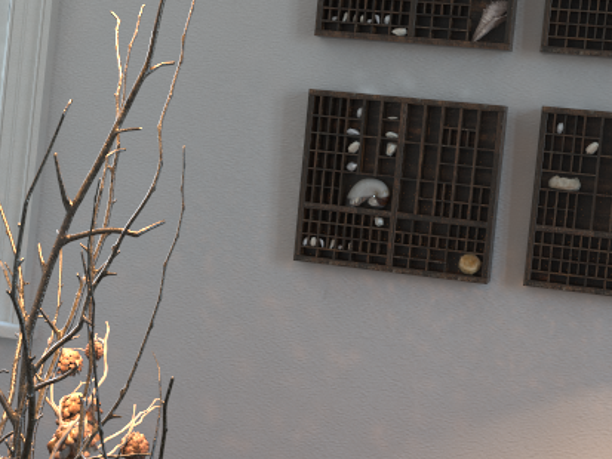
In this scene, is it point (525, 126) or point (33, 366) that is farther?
point (525, 126)

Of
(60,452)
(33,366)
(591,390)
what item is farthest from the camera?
(591,390)

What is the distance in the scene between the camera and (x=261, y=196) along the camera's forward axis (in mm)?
3237

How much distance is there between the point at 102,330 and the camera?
3.35m

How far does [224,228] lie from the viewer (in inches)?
128

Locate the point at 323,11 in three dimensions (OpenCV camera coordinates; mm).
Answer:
(42, -525, 3144)

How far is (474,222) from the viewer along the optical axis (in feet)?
9.97

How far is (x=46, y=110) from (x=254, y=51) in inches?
22.5

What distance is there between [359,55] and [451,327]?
27.2 inches

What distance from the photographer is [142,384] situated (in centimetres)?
332

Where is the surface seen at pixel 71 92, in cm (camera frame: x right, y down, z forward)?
(-60, -35, 336)

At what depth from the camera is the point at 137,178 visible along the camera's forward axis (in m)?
3.32

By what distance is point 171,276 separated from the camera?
3.30 m

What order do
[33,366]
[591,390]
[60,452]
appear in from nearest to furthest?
[33,366] → [60,452] → [591,390]

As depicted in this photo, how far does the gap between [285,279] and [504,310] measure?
1.77ft

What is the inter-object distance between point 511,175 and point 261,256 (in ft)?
2.11

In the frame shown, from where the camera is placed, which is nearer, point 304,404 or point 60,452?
point 60,452

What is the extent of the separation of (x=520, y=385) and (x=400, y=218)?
481 millimetres

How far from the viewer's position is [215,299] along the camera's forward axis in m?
3.27

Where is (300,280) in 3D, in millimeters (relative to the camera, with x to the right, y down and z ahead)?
(-15, 125, 3217)

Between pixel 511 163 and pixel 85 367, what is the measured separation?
3.93ft

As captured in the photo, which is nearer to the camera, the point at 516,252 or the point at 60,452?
the point at 60,452

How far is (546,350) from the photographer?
3066 mm
